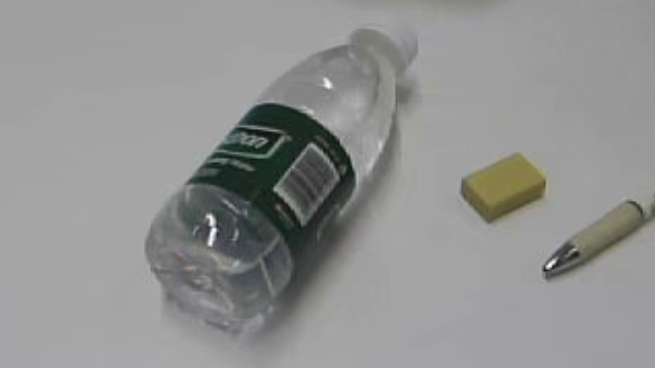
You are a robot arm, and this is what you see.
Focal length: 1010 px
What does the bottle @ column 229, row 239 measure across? 6 centimeters
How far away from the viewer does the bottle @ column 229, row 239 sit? 39 centimeters
